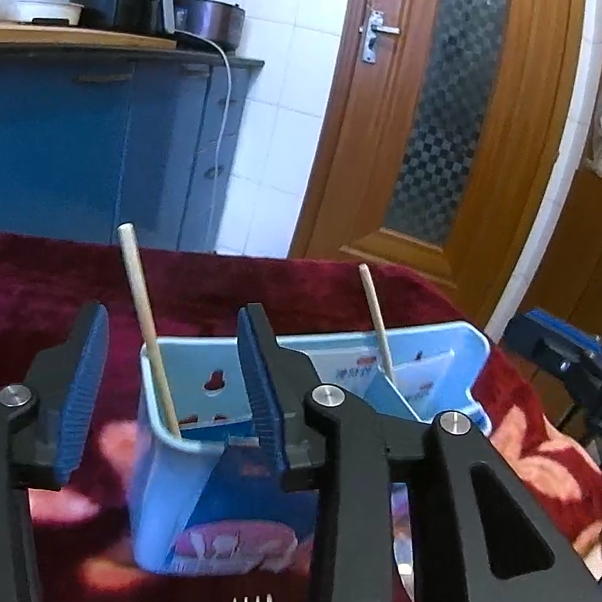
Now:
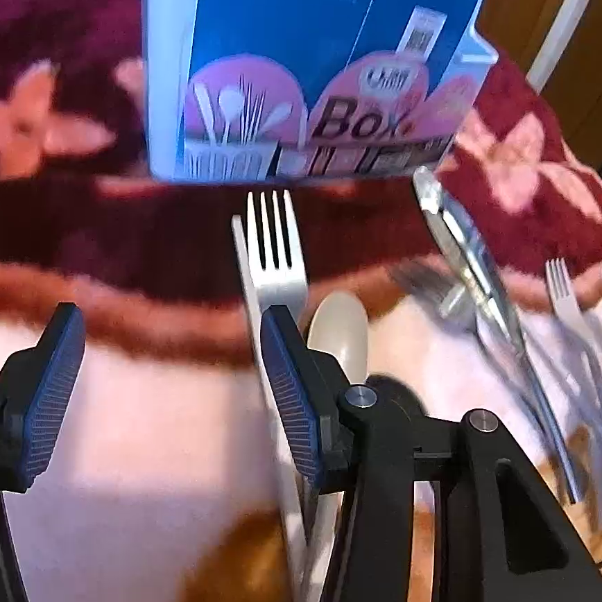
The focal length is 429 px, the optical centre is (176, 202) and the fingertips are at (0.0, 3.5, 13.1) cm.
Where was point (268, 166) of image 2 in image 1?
[254, 566]
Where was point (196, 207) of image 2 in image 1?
out of view
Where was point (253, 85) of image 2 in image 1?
[247, 534]
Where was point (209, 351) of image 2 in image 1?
out of view
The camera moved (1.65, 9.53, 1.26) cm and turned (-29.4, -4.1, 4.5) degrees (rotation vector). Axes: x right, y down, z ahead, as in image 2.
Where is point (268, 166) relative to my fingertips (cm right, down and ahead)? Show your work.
In image 1: (254, 566)
Lens distortion: too large to triangulate
Depth by eye: about 20.2 cm
Right of the camera = (x - centre x) * depth / focal length = (268 - 176) * 20.2 / 429 = 4.3 cm
Down from the camera = (y - centre y) * depth / focal length = (166 - 202) * 20.2 / 429 = -1.7 cm
Offset = (right, down, depth) - fingertips = (4.3, -1.7, 20.2) - (0.0, 3.5, 13.1) = (4.3, -5.2, 7.1) cm
Between the fingers? no
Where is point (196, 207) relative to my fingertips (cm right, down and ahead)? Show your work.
In image 1: out of view, so can't triangulate
Depth by eye: about 19.6 cm
Right of the camera = (x - centre x) * depth / focal length = (196 - 176) * 19.6 / 429 = 0.9 cm
Down from the camera = (y - centre y) * depth / focal length = (207 - 202) * 19.6 / 429 = 0.2 cm
Offset = (right, down, depth) - fingertips = (0.9, 0.2, 19.6) - (0.0, 3.5, 13.1) = (0.9, -3.3, 6.5) cm
Between the fingers? no
